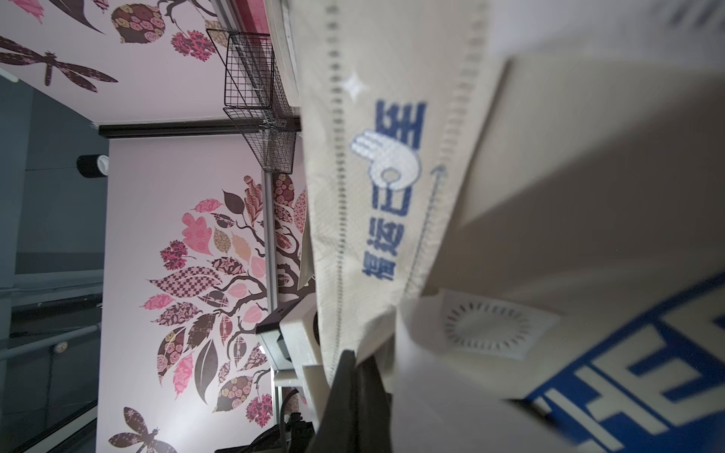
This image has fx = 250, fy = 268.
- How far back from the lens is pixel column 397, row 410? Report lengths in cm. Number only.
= 6.4
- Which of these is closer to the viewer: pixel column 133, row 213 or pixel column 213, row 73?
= pixel column 213, row 73
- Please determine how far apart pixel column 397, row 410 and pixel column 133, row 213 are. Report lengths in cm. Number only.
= 98.8
